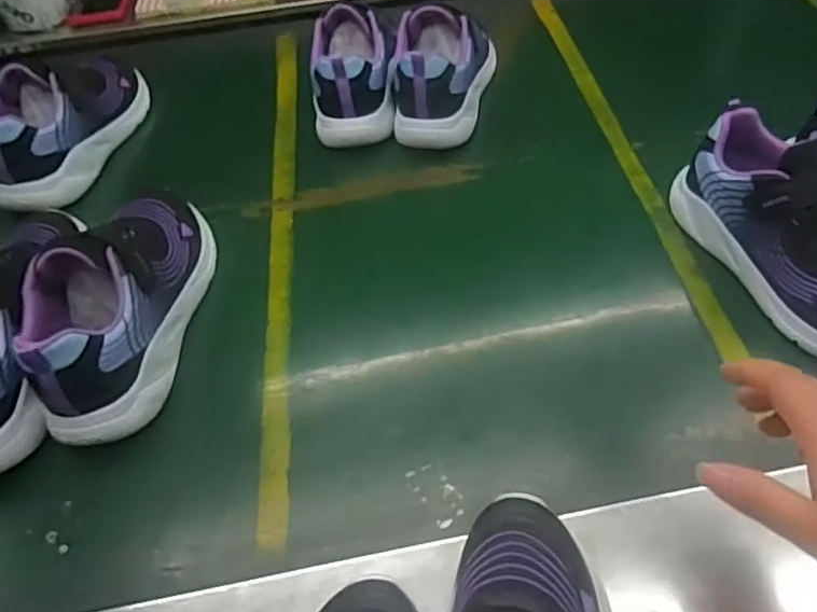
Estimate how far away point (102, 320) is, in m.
0.490
